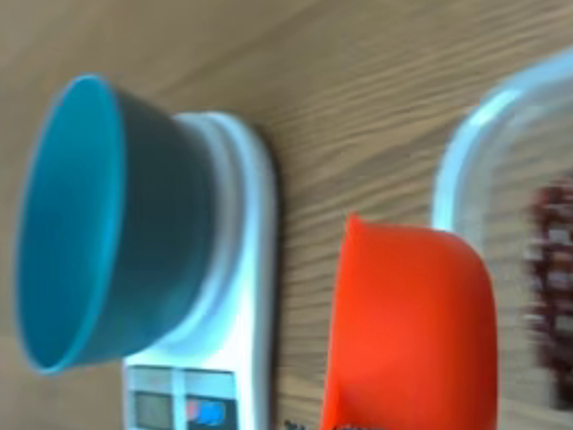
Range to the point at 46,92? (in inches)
Approximately 33.3 inches
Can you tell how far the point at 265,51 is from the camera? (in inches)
Approximately 18.0 inches
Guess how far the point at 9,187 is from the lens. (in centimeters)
Approximately 91.1 centimeters
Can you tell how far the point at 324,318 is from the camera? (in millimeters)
Approximately 364 millimeters
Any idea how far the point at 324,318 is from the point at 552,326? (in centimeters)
Approximately 16.4 centimeters
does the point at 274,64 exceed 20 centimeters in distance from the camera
Yes
